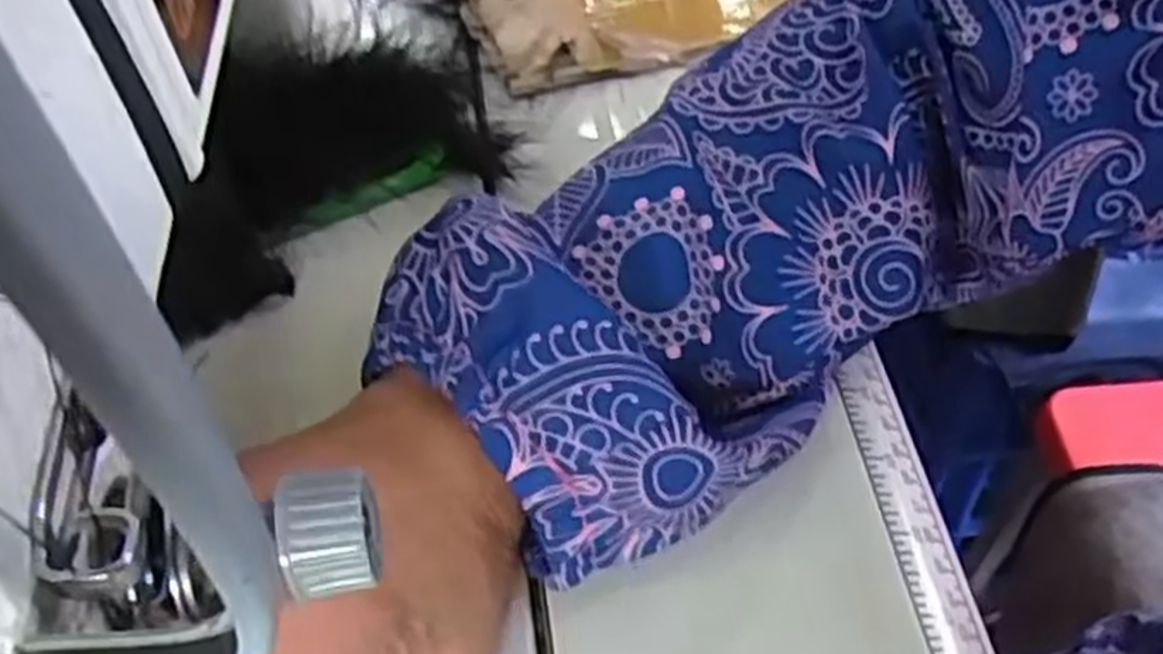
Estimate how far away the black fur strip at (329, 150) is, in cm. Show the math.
Endpoints: (166, 324), (509, 135)
Actual span ≈ 12.1 cm
Span in pixels = √((509 − 166)² + (324 − 135)²) = 392 px
Focal length ≈ 1080 px
Distance from the camera = focal length × actual span / span in pixels = 1080 × 12.1 / 392 = 33.3 cm
